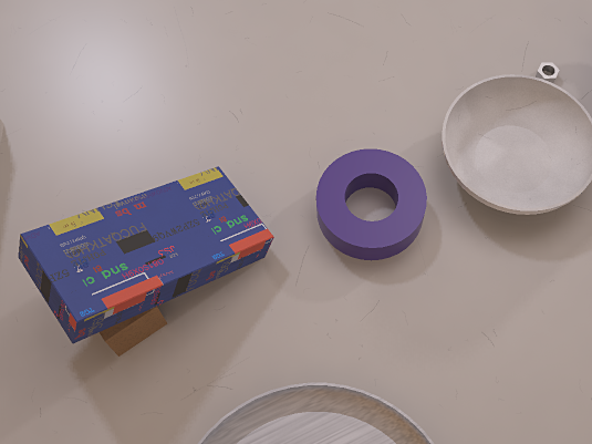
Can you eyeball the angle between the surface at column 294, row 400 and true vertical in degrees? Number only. 62
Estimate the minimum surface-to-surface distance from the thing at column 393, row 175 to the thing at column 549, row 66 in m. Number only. 0.117
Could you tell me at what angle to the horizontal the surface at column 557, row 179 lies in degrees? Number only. 27
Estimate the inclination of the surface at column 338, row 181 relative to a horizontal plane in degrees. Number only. 0
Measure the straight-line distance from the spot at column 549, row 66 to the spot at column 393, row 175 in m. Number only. 0.142
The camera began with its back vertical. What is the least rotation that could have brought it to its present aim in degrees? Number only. 65
